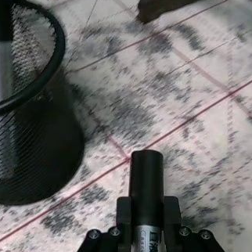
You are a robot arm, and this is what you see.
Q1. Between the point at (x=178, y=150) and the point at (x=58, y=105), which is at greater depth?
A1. The point at (x=178, y=150)

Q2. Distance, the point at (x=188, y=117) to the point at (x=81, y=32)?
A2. About 14.1 cm

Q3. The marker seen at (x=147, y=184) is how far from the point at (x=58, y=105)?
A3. About 6.3 cm

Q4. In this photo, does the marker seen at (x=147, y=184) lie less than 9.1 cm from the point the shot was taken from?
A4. No

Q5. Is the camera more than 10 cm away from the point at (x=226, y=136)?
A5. Yes

